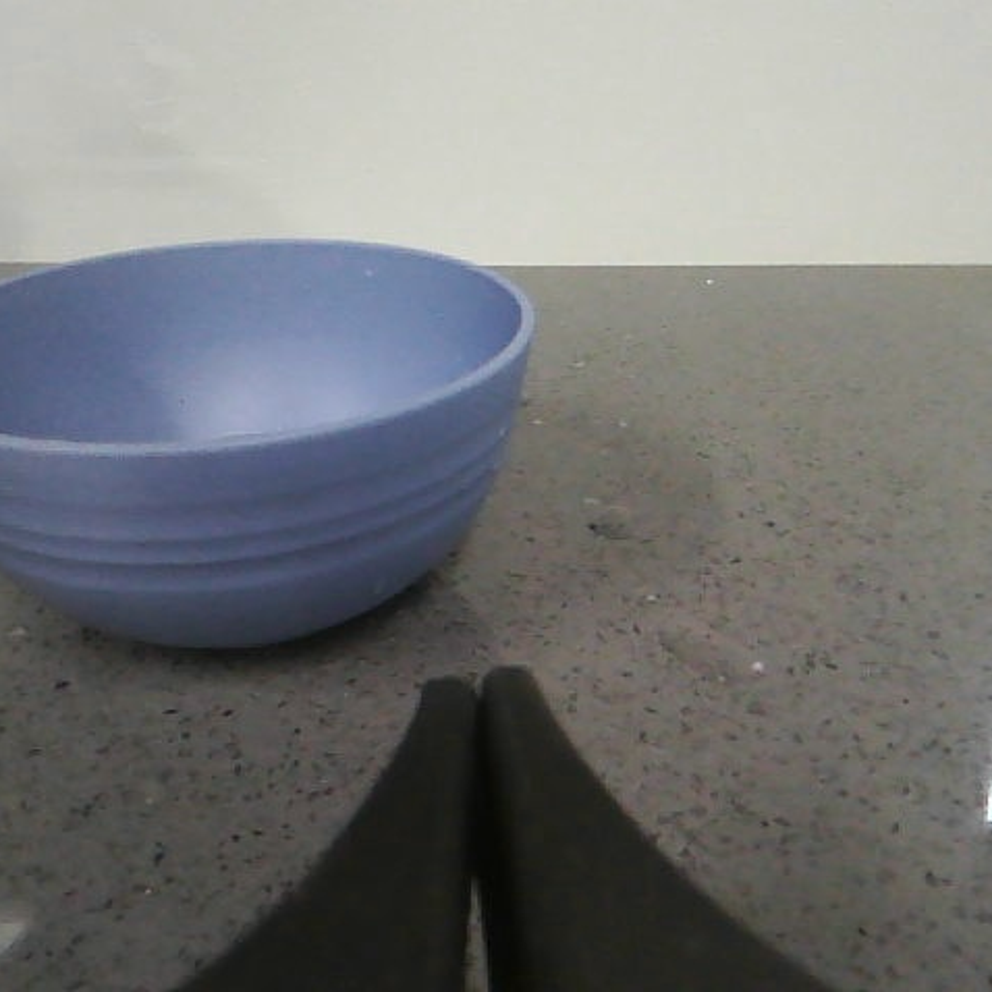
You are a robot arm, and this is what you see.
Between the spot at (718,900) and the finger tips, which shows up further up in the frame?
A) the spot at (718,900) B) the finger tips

B

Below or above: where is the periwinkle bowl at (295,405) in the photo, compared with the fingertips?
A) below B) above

B

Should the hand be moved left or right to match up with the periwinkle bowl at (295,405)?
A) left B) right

A

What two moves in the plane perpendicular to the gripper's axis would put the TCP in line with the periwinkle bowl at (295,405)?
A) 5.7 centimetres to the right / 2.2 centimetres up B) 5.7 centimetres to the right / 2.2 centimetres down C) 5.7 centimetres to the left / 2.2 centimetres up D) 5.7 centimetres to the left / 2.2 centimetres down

D

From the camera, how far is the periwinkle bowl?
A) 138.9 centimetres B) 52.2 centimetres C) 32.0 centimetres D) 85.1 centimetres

C

